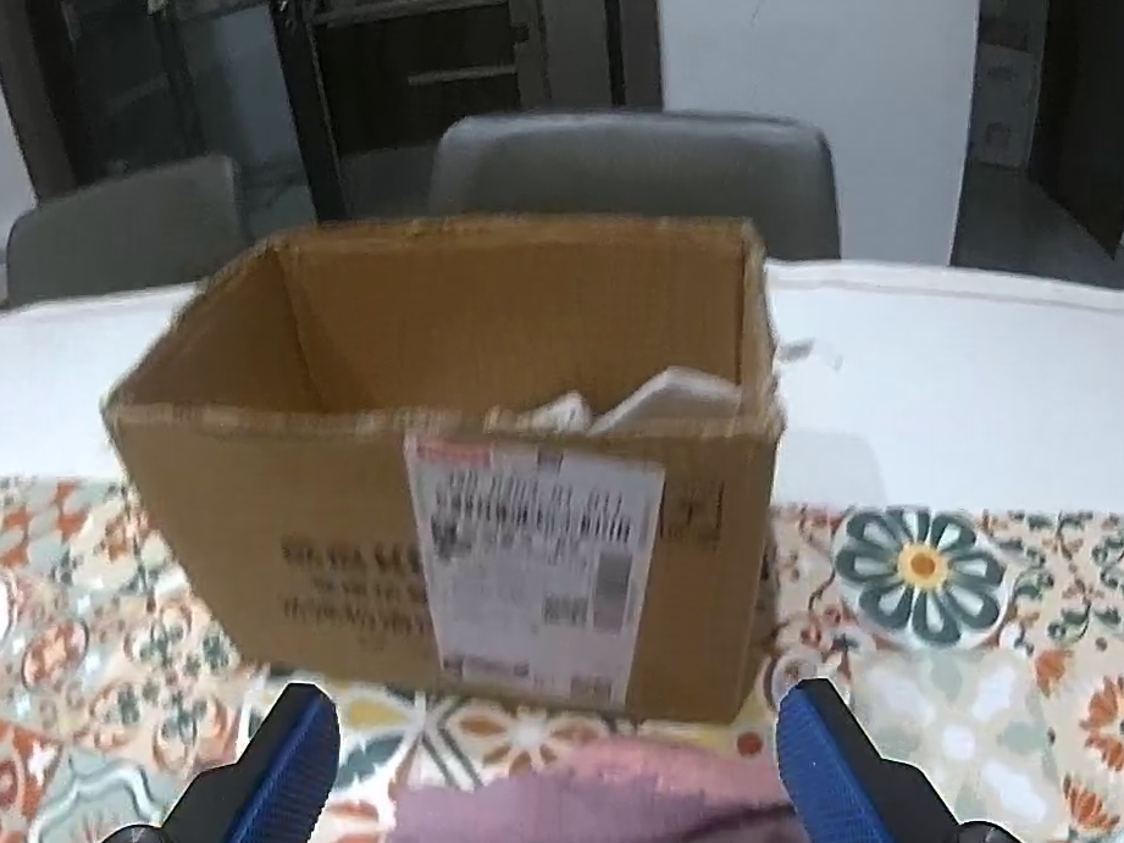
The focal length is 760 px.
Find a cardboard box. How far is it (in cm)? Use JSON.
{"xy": [459, 489], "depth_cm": 21.7}
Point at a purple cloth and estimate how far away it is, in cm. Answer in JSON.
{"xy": [583, 836], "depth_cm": 23.3}
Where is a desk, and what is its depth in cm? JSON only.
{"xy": [1094, 382], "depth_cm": 43.5}
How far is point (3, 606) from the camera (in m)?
0.372
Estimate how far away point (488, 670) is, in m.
0.284
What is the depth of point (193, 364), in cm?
28.8
